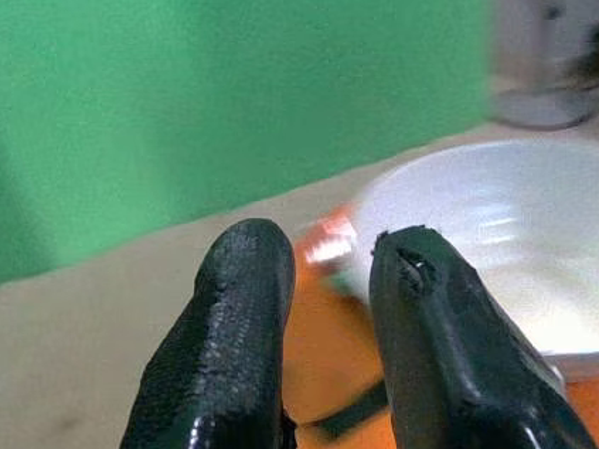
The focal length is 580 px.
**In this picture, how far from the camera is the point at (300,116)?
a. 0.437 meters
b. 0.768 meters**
a.

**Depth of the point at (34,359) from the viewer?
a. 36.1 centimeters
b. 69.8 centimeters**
a.

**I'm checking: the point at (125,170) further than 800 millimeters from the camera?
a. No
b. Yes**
a.

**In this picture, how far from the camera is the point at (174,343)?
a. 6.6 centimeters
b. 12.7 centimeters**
a.

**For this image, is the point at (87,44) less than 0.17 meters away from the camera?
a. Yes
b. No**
b.

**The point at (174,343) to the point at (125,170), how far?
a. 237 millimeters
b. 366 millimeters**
b.

